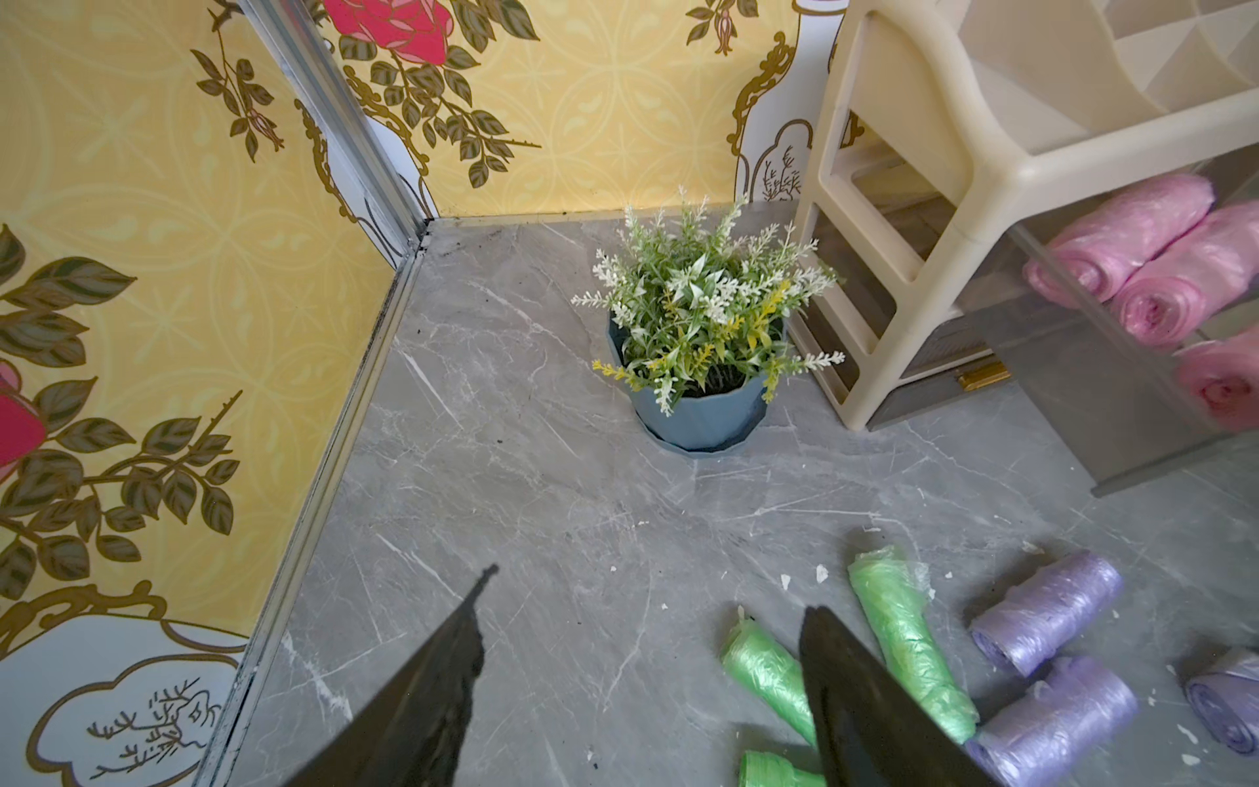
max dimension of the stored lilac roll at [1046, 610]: 10 centimeters
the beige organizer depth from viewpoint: 26 centimeters
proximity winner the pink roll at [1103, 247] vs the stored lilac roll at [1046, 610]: the pink roll
